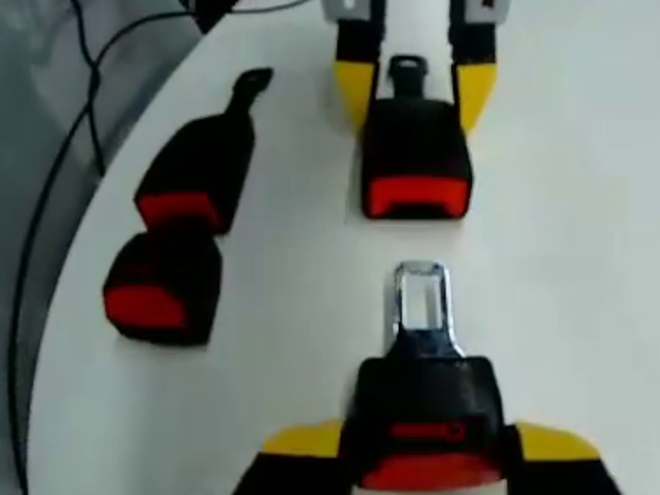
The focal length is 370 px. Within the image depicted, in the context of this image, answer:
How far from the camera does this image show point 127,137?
24.4 cm

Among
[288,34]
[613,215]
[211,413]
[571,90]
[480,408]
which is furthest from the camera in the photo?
[288,34]

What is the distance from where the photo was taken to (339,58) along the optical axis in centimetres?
17.2

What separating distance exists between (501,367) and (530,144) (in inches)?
5.55

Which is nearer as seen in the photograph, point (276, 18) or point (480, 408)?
point (480, 408)

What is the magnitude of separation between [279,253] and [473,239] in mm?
89

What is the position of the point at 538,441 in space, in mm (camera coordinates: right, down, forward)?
(53, 52, 77)

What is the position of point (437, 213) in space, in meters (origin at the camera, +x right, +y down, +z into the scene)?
(0.049, -0.016, 0.163)

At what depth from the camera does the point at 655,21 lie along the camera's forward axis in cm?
38.0

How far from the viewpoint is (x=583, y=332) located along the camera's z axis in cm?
13.0

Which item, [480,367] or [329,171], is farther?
[329,171]

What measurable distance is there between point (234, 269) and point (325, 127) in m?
0.103

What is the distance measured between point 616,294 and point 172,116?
0.301 metres

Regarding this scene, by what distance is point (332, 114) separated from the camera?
0.223 metres

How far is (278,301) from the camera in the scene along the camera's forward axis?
15.7 cm

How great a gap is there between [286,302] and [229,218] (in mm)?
51

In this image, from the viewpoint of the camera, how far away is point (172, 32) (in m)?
0.301

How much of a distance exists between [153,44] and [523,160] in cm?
33.2

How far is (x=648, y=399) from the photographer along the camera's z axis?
0.349ft

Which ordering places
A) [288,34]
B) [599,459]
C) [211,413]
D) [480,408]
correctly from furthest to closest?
[288,34] > [211,413] > [480,408] > [599,459]

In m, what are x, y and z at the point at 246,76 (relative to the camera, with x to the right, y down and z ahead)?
(-0.067, -0.125, 0.252)

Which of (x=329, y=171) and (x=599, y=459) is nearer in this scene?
(x=599, y=459)

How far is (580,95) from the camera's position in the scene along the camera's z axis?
22.5 centimetres
